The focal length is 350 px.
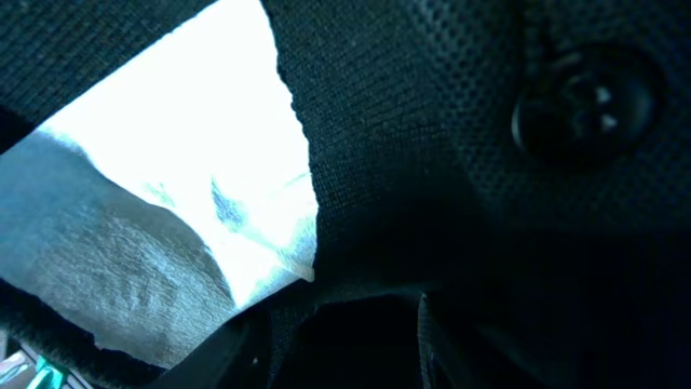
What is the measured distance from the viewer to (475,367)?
0.190ft

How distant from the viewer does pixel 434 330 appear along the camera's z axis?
0.08 meters

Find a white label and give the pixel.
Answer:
(205, 205)

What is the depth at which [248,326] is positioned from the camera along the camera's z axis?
7.4cm

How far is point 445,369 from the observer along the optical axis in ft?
0.24
